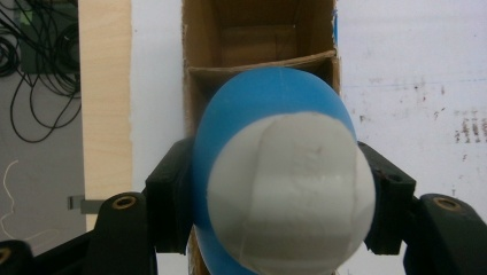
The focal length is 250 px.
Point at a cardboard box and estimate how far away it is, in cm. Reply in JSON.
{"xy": [244, 34], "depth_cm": 32.0}
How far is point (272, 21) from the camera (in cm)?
30.9
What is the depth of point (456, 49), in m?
0.31
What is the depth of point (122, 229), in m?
0.06
